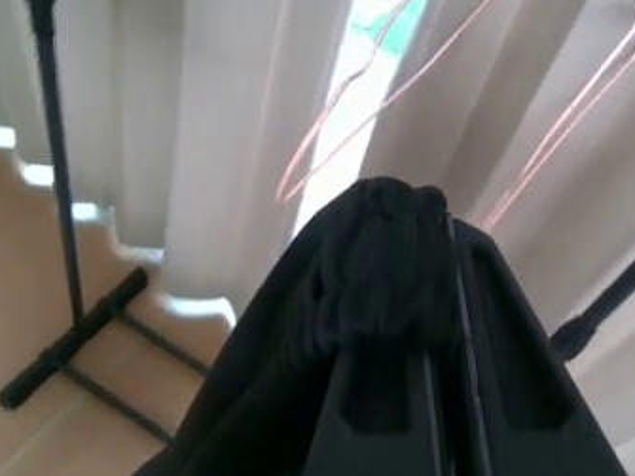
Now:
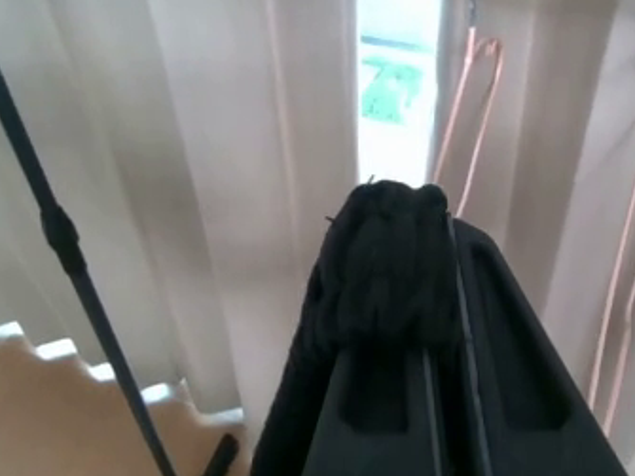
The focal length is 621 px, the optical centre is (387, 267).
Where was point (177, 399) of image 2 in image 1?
[102, 223]
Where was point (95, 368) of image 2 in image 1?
[28, 168]
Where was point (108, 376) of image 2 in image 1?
[41, 182]
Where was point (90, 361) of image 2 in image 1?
[26, 159]
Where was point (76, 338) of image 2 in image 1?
[19, 131]
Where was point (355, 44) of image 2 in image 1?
out of view
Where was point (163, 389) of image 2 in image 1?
[91, 210]
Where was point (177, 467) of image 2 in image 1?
[84, 283]
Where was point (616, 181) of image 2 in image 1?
[567, 120]
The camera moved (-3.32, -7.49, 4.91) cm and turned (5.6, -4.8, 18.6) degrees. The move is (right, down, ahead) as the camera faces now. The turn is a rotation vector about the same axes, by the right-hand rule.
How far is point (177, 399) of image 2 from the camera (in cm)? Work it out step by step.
Same point in image 1: (102, 223)
Lens distortion: small
Corrected for the turn = (102, 223) rotated by (-5.6, 4.8, -18.6) degrees = (171, 365)
Parallax in y = 365 - 399 = -34 px
Pixels from centre = 365 - 267 = 98 px
Depth = (focal length * move down - pixels from centre * move ahead) / parallax = (621 * (-7.49) - 98 * 4.91) / (-34) = (-4651.29 - 481.18) / (-34) = -5132.47 / (-34) = 151.0 cm
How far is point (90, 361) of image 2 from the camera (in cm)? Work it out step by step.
Same point in image 1: (26, 159)
Lens distortion: small
Corrected for the turn = (26, 159) rotated by (-5.6, 4.8, -18.6) degrees = (88, 329)
Parallax in y = 329 - 361 = -32 px
Pixels from centre = 329 - 267 = 62 px
Depth = (focal length * move down - pixels from centre * move ahead) / parallax = (621 * (-7.49) - 62 * 4.91) / (-32) = (-4651.29 - 304.42) / (-32) = -4955.71 / (-32) = 154.9 cm
